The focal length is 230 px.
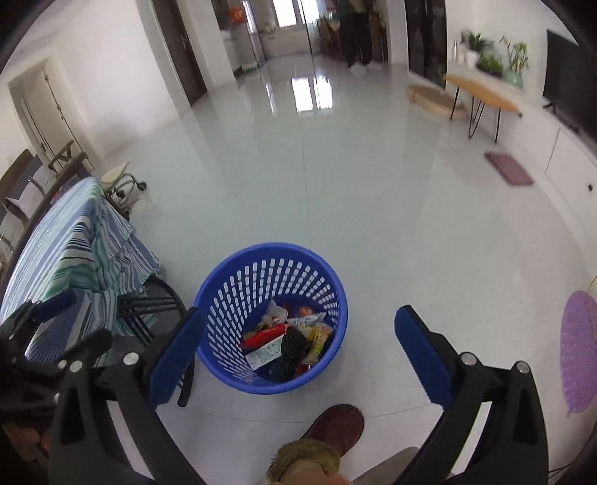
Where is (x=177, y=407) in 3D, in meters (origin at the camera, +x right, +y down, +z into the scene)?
(-0.338, 0.445, 0.455)

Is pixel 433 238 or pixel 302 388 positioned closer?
pixel 302 388

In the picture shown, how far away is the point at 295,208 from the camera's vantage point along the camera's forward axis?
812 mm

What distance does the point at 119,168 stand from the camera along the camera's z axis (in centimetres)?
99.3

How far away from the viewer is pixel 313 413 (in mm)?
425

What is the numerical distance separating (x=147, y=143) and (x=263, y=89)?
4.540 ft

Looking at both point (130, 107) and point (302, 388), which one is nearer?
point (302, 388)

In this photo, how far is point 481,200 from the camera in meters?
0.69

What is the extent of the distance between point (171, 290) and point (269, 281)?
0.40m

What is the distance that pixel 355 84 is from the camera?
5.713 ft

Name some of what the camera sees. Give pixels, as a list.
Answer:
- purple perforated mat [578,351]

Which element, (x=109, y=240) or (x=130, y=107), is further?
(x=130, y=107)

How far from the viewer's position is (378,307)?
0.55 metres

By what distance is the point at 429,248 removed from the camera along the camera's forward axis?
0.62m

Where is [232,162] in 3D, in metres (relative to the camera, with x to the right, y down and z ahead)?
(-0.345, -0.446, 1.110)

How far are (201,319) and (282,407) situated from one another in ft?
1.58

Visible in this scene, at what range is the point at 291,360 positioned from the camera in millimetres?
417

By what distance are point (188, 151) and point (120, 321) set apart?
4.398 feet
